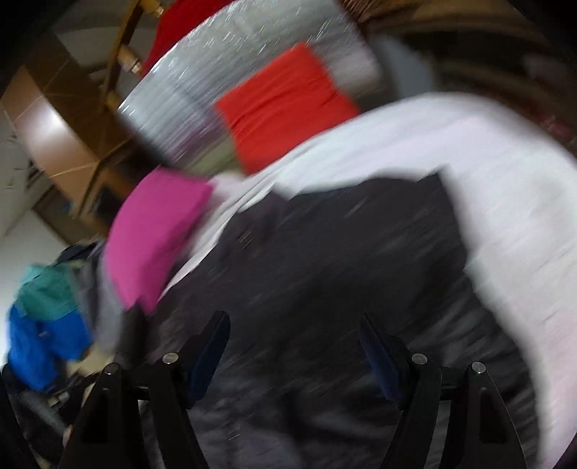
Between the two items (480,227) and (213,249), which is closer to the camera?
(480,227)

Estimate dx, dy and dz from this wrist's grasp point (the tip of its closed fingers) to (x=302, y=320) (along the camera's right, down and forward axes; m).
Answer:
(0.008, 0.025, 0.070)

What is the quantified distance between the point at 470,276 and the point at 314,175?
32.2cm

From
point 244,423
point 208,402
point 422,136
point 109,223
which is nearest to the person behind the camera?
point 244,423

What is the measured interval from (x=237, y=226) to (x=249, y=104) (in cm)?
50.4

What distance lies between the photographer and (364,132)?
0.39 metres

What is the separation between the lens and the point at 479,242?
6.06 inches

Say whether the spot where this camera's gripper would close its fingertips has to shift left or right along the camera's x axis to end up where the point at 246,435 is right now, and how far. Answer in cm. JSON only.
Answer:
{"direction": "left", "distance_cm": 4.3}

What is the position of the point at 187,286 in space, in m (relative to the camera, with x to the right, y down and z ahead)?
(-0.193, 0.058, 0.372)

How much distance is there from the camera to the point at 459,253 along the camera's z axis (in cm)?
13.3

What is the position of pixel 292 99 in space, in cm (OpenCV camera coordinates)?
(0.0, -46.1, 54.4)

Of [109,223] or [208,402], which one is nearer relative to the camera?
[208,402]

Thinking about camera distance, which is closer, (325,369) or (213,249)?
(325,369)

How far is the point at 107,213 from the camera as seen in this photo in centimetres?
77.5

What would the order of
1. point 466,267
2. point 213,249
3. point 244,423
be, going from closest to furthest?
point 466,267 < point 244,423 < point 213,249

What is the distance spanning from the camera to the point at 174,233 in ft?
1.37

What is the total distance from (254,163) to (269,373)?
590 millimetres

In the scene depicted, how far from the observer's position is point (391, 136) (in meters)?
0.33

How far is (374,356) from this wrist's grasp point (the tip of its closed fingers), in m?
0.06

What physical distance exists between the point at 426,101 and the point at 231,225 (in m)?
0.52

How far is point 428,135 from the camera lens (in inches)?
11.01

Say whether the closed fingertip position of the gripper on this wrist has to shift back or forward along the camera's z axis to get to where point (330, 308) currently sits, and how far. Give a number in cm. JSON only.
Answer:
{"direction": "forward", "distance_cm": 6.2}

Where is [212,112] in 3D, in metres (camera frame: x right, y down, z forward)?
(-0.314, -0.559, 0.698)

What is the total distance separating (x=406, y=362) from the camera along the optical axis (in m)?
0.07

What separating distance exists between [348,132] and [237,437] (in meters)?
0.55

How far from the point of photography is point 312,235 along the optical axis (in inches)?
10.07

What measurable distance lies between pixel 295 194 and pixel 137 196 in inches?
18.40
